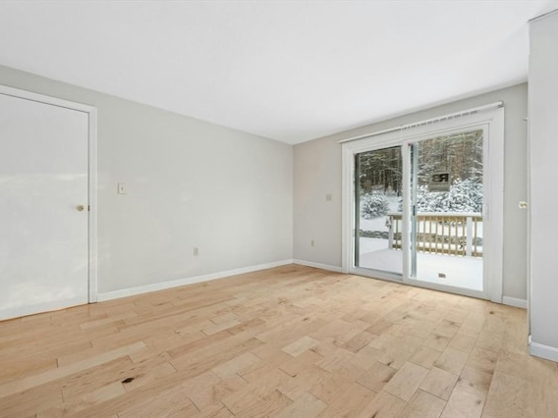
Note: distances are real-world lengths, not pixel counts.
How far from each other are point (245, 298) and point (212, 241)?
1172 millimetres

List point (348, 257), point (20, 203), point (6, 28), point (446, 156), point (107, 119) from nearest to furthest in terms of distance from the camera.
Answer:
1. point (6, 28)
2. point (20, 203)
3. point (107, 119)
4. point (446, 156)
5. point (348, 257)

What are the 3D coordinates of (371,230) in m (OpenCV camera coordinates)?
(1.47, 0.34, 4.04)

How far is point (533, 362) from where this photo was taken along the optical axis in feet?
5.54

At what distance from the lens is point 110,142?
2.78m

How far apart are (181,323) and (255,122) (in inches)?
111

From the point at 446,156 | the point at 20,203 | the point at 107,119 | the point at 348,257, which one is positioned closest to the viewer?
the point at 20,203

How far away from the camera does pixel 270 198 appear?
455cm

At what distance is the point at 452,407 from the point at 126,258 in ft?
10.2

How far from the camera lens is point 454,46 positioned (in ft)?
6.79

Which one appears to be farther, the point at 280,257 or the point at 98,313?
the point at 280,257

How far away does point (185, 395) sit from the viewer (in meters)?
1.32

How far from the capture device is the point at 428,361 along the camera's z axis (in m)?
1.68

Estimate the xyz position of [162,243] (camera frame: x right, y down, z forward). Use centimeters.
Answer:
(-151, 45, 318)

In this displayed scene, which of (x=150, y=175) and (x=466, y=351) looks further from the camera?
(x=150, y=175)

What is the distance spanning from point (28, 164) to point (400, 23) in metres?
3.39

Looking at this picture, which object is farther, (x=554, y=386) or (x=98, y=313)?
(x=98, y=313)

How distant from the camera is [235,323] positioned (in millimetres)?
2213

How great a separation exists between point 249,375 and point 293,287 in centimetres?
182

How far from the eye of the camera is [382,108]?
3.29 meters

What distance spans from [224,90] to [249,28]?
1005 millimetres

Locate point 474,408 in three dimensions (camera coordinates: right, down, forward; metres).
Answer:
(0.97, 0.99, 1.28)

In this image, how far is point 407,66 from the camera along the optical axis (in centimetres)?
234
